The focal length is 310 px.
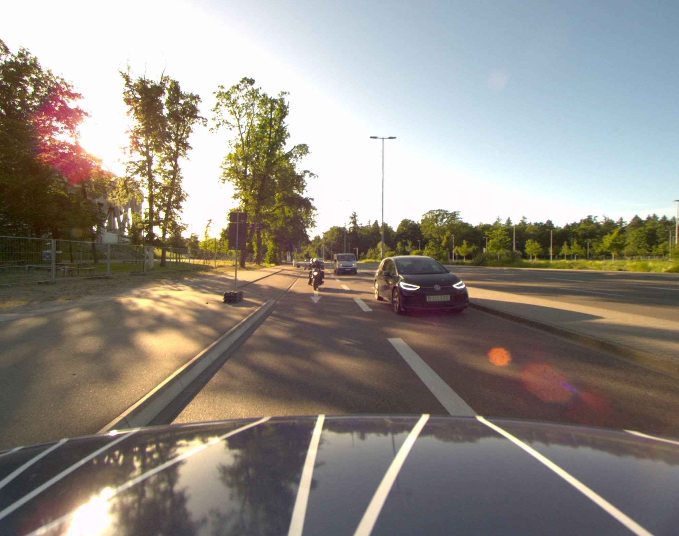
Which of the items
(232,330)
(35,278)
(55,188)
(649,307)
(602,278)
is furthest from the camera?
(55,188)

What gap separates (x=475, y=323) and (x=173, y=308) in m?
8.39

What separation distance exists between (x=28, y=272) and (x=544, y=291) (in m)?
30.4

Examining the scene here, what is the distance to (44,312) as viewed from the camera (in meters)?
7.90

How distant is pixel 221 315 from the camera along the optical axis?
830 centimetres

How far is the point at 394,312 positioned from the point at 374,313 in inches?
32.1

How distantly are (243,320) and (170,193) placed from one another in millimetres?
25386

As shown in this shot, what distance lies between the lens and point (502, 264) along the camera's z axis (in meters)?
42.2

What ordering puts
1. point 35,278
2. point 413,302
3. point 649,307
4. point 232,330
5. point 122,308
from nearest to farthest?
point 232,330, point 413,302, point 122,308, point 649,307, point 35,278

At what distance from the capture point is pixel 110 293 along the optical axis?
11.5 m

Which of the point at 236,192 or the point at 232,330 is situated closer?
the point at 232,330

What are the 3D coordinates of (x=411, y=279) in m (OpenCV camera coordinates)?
(1.93, 0.32, 8.53)

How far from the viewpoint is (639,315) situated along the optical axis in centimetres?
833

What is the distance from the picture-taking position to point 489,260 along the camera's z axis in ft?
151

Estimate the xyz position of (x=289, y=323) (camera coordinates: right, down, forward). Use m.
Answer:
(-1.34, 1.46, 8.12)

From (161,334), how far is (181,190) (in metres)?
28.9

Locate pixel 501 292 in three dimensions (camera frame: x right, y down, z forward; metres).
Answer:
(6.86, 1.04, 13.59)

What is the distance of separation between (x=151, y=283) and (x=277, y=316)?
407 inches

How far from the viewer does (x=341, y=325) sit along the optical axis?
7.72 m

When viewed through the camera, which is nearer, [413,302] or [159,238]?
[413,302]

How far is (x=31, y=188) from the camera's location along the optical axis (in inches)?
860

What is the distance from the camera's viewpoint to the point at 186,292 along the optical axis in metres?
12.9

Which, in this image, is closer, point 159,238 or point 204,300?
point 204,300
